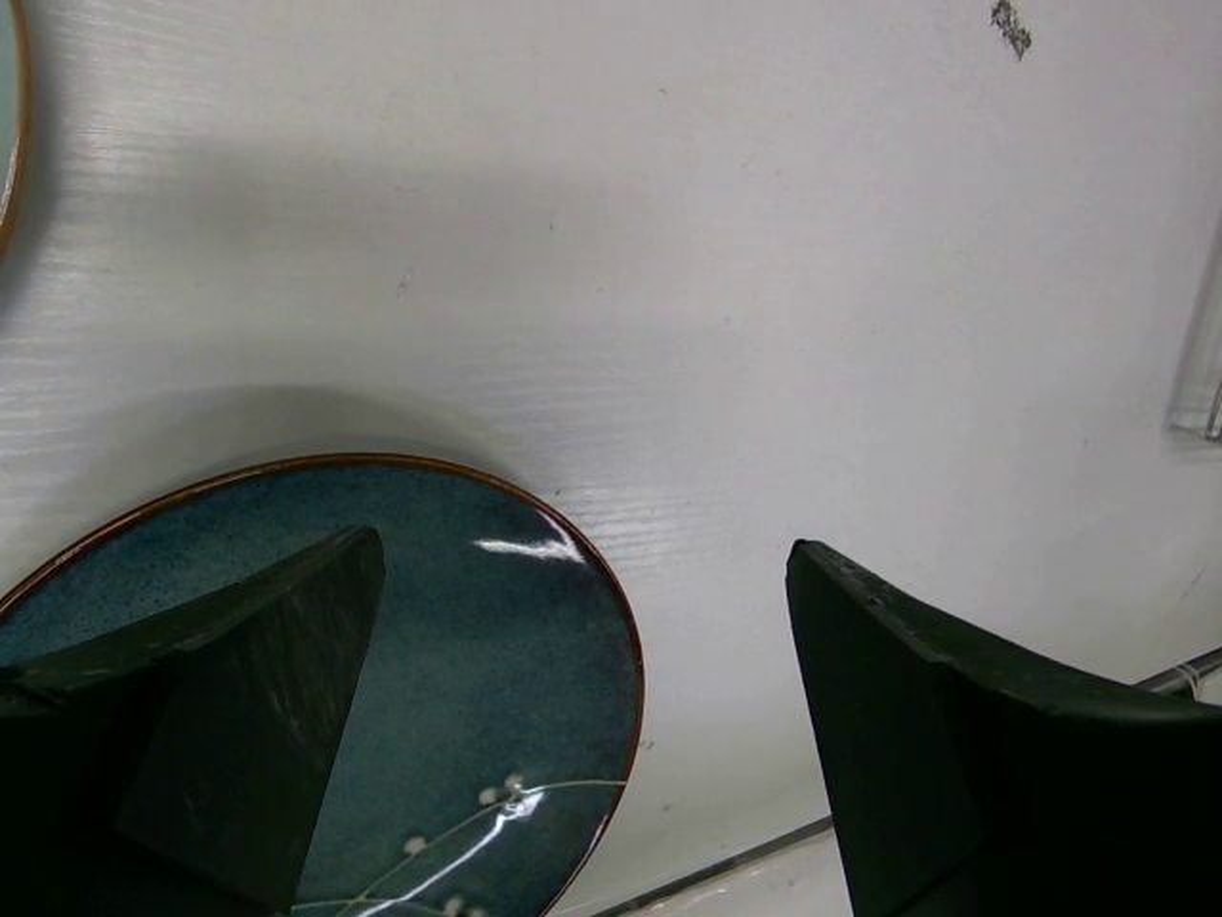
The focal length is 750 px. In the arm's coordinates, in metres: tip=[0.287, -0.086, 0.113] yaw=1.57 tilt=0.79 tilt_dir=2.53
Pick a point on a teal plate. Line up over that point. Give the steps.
Teal plate: at (489, 736)
Where the gripper would land: (456, 463)
Offset right in the picture ≈ 0.014 m
Offset up in the picture ≈ -0.107 m
Picture right, in the arm's axes = (cos(yaw), sin(yaw)) = (cos(1.57), sin(1.57)) = (0.001, 1.000)
Picture up, in the arm's axes = (-sin(yaw), cos(yaw)) = (-1.000, 0.001)
Move = offset right · picture right + offset up · picture up = 0.014 · (0.001, 1.000) + (-0.107) · (-1.000, 0.001) = (0.107, 0.014) m
Target = tip + move = (0.287, -0.086) + (0.107, 0.014) = (0.394, -0.072) m
Length of the move = √(0.107² + 0.014²) = 0.108 m
Already lined up (within 0.02 m)? 0.108 ≥ 0.02, so no
